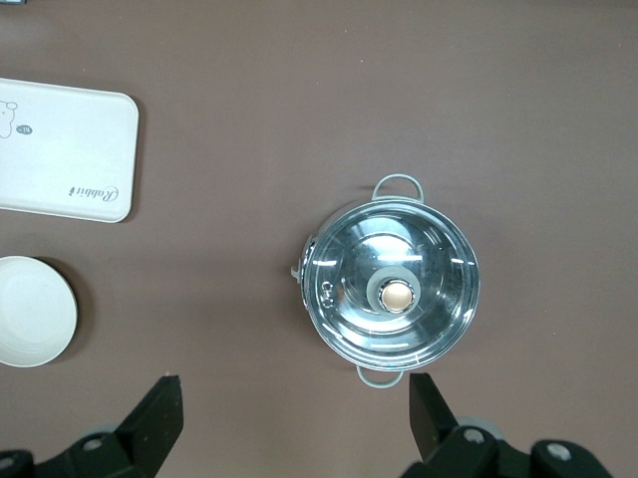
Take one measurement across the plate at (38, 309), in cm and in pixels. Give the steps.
Physical span ≈ 18.9 cm
Edge pixels: (38, 260), (38, 364)
Span in pixels = 364 - 260 = 104 px
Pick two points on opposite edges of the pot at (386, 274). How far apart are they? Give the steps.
Physical span ≈ 24.2 cm
Edge pixels: (324, 340), (454, 226)
Span in pixels = sqrt((454 - 324)^2 + (340 - 226)^2) = 173 px
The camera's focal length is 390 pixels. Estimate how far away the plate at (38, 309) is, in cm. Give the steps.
Distance = focal length * physical span / span in pixels = 390 * 18.9 / 104 = 70.9 cm
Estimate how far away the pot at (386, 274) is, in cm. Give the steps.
Distance = focal length * physical span / span in pixels = 390 * 24.2 / 173 = 54.6 cm
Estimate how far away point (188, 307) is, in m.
0.69
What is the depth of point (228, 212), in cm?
66.8
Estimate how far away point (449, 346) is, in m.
0.55
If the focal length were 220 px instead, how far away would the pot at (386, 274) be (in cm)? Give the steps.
Distance = focal length * physical span / span in pixels = 220 * 24.2 / 173 = 30.8 cm
